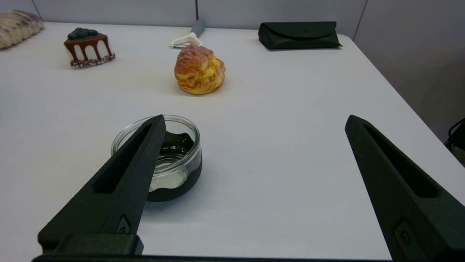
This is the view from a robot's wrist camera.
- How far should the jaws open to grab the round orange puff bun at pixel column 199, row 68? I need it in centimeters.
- 8 centimeters
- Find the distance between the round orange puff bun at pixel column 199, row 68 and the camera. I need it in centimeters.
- 36 centimeters
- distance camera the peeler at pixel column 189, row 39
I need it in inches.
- 20 inches
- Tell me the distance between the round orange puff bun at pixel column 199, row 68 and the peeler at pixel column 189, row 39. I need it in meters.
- 0.19 meters
